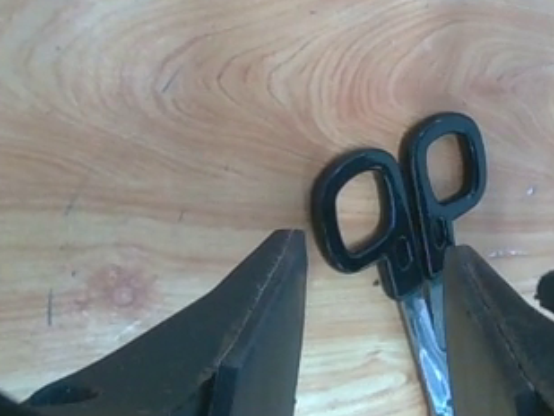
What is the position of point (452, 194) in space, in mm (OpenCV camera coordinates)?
(55, -4, 236)

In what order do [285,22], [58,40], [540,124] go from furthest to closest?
1. [540,124]
2. [285,22]
3. [58,40]

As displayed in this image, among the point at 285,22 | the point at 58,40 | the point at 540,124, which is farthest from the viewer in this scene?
the point at 540,124

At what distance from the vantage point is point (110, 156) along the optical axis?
0.178 m

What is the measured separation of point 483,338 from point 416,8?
0.475ft

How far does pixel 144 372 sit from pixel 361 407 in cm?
15.9

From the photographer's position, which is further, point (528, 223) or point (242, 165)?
point (528, 223)

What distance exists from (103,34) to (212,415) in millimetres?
119

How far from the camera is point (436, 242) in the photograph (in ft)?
0.755

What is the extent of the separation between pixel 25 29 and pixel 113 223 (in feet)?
0.151

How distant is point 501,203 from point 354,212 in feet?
0.202

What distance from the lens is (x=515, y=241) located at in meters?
0.256

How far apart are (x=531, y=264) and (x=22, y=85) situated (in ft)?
0.582

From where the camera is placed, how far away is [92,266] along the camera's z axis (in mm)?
180

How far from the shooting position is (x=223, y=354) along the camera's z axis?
0.293 feet

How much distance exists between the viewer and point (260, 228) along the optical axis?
0.202 meters

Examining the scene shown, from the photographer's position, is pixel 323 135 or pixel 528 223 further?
pixel 528 223

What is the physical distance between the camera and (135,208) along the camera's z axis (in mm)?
183

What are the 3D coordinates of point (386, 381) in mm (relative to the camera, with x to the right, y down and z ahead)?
(34, 52, 235)

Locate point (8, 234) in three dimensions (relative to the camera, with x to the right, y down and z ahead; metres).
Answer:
(-0.055, 0.005, 0.170)

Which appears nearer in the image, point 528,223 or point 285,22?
point 285,22

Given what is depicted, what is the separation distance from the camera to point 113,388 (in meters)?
0.077

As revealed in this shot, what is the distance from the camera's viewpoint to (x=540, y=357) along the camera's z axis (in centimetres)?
8.5
